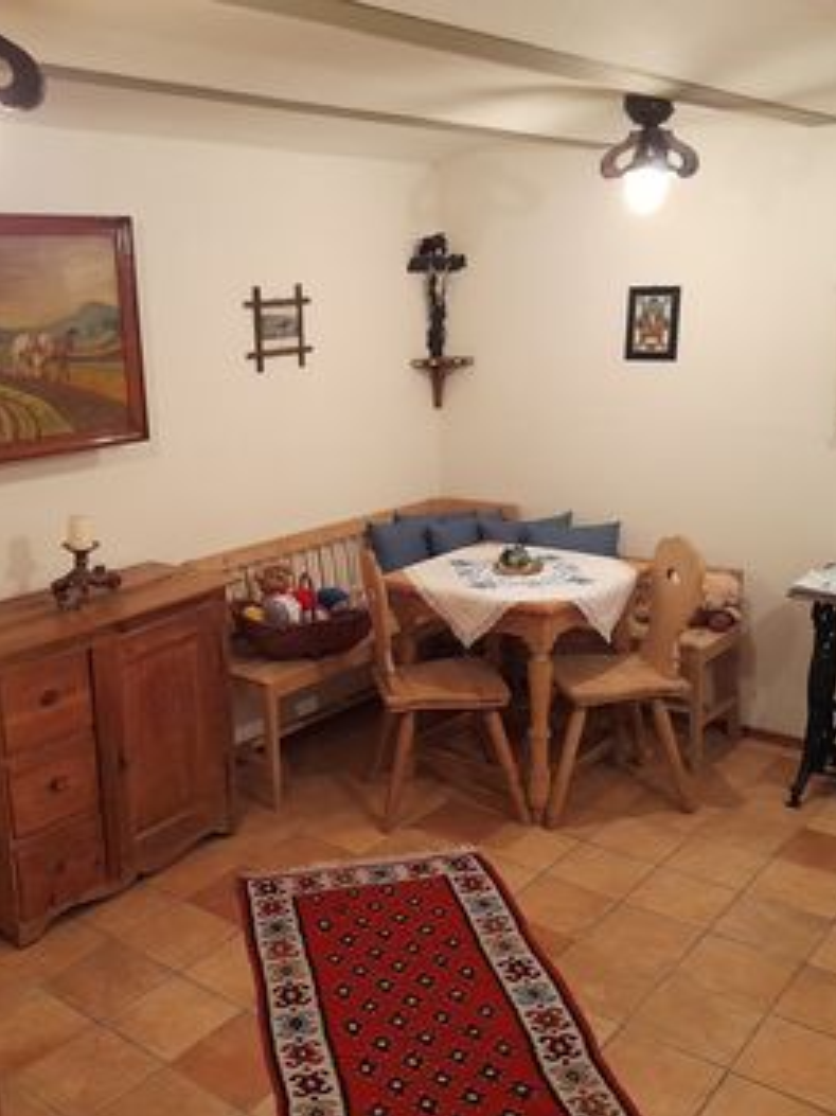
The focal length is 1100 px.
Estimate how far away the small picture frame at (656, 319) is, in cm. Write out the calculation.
Opposite edges: (652, 285), (652, 361)
Real size ≈ 30.7 cm
Size in the image = 361 − 285 = 76 px
Depth = focal length × real size / size in the image = 1100 × 30.7 / 76 = 444.3 cm
